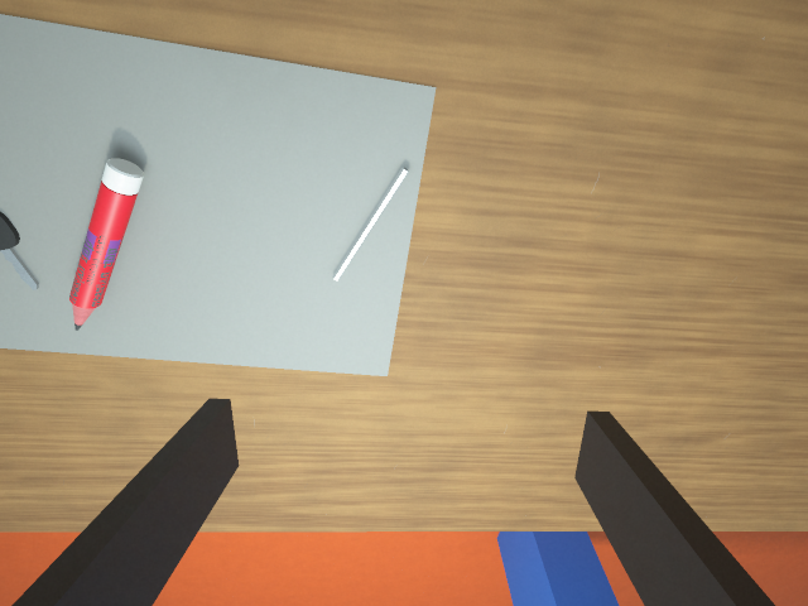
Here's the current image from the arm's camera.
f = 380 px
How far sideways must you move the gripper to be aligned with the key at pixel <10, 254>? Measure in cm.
It's 24.1 cm left.

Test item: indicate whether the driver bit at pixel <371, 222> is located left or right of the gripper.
Left.

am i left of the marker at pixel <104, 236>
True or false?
false

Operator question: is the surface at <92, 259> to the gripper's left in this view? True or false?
true

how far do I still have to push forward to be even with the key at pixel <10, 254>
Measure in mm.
That'd be 135 mm.

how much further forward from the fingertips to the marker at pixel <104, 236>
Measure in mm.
123 mm forward.

